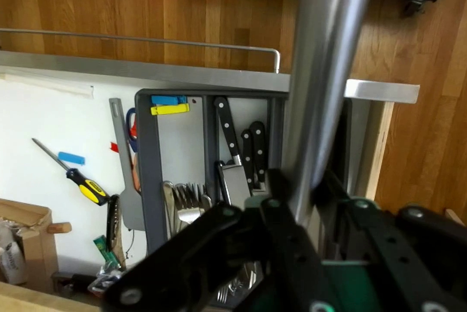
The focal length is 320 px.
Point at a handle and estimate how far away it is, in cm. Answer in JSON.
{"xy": [324, 86], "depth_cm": 12.2}
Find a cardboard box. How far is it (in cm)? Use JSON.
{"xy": [39, 251], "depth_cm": 67.8}
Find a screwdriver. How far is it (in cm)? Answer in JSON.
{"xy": [87, 186], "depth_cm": 62.1}
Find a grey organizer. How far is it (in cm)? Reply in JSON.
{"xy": [149, 173], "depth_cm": 56.4}
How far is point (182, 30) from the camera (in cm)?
117.2
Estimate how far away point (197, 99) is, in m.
0.525
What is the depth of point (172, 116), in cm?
54.5
